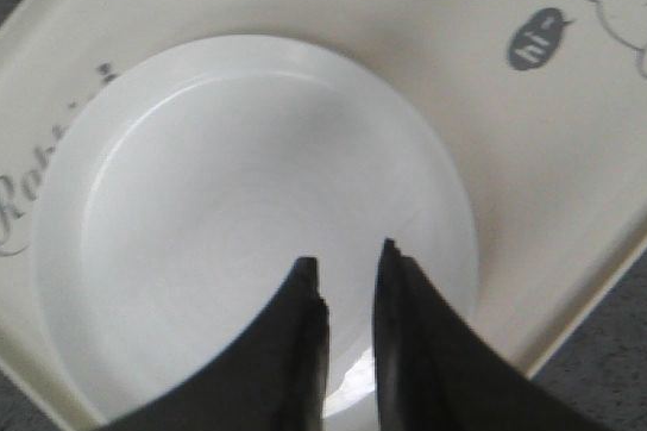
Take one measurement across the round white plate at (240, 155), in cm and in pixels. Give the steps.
Actual span ≈ 18.3 cm
Edges: (42, 197), (475, 292)
Span in pixels = √((475 − 42)² + (292 − 197)²) = 443 px
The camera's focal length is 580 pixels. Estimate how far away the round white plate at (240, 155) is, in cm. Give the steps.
Depth = focal length × actual span ÷ span in pixels = 580 × 18.3 ÷ 443 = 24.0 cm
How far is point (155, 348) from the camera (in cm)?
25.4
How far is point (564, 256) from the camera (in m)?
0.242
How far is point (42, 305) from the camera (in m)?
0.239
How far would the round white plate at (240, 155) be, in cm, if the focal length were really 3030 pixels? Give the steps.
Depth = focal length × actual span ÷ span in pixels = 3030 × 18.3 ÷ 443 = 125.2 cm
